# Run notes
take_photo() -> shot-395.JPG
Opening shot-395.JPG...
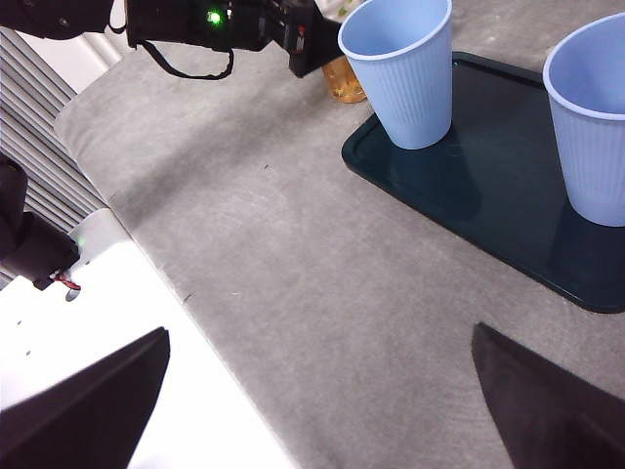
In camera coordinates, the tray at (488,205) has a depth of 33cm.
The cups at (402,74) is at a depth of 31cm.
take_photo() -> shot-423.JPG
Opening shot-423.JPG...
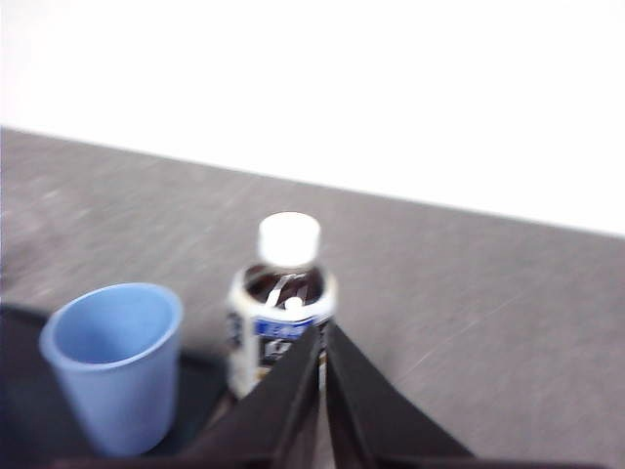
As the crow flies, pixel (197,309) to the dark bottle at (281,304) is 27cm.
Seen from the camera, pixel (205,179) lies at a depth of 74cm.
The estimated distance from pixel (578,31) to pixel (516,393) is 47cm.
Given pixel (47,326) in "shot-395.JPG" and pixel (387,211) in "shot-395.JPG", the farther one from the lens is pixel (47,326) in "shot-395.JPG".
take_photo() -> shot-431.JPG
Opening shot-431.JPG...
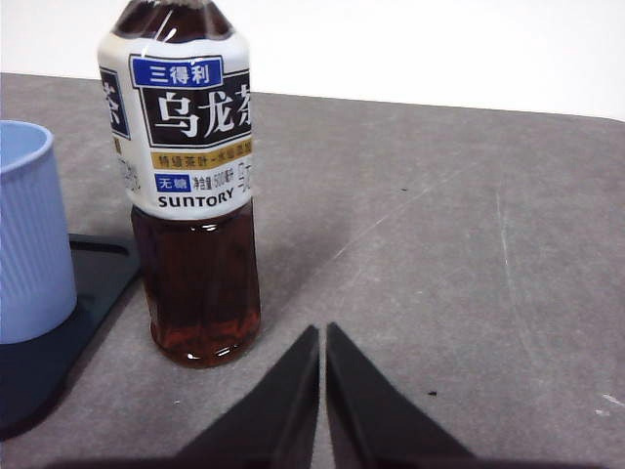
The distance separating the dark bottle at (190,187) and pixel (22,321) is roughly 14cm.
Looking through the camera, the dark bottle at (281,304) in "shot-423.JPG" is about 23cm away.
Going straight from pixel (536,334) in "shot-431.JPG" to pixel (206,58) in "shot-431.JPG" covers 26cm.
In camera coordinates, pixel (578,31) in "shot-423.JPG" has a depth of 58cm.
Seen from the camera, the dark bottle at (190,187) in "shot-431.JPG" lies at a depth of 19cm.
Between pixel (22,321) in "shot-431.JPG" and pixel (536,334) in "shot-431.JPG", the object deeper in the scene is pixel (536,334) in "shot-431.JPG".
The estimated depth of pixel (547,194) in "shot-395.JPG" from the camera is 32cm.
